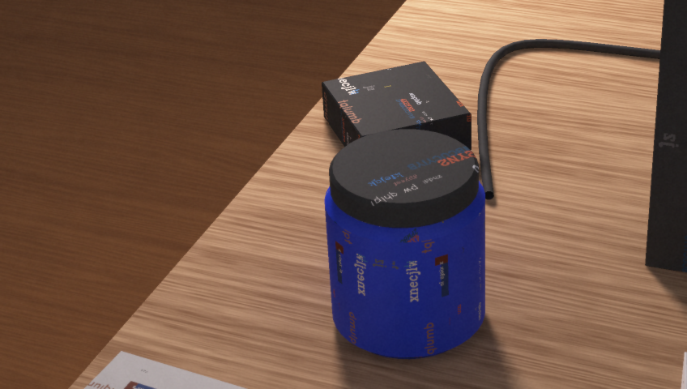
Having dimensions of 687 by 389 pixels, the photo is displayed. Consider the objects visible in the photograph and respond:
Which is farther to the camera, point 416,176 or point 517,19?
point 517,19

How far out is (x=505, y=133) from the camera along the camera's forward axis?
3.162 ft

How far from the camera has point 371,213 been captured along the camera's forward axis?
721 millimetres

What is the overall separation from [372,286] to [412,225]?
0.043 m

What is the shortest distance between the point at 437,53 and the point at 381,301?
365mm

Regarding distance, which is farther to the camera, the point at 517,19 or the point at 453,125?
the point at 517,19

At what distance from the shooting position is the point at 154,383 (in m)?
0.671

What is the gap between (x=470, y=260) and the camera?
745mm

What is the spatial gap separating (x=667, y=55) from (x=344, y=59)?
212.8 centimetres

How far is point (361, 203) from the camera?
721 millimetres

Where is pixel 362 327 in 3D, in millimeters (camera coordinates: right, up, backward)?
(10, -69, -760)

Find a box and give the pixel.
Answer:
(394, 104)

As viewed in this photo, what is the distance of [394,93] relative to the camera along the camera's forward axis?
0.959m

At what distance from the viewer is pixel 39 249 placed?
2352 millimetres

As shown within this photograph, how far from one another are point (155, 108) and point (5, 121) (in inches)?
11.07

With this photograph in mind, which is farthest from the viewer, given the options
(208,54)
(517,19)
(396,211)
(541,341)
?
(208,54)

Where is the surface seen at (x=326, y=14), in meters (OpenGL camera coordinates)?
(-0.035, 0.379, -3.048)

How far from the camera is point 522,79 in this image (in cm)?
102.6
